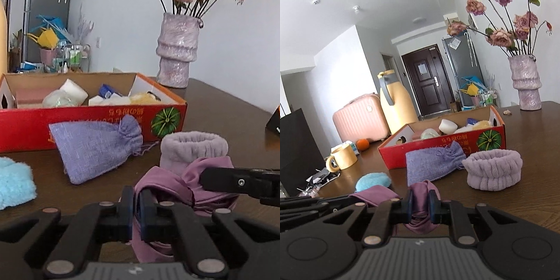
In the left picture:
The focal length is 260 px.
the lavender pouch at [97, 149] broader than 13 centimetres
Write 1 for yes and 0 for no. 0
What's the length of the vector from the lavender pouch at [97, 149] to the red box at [29, 130]? Round it. 11 centimetres.
Estimate depth: the red box at [29, 130]. Round it. 36 centimetres.
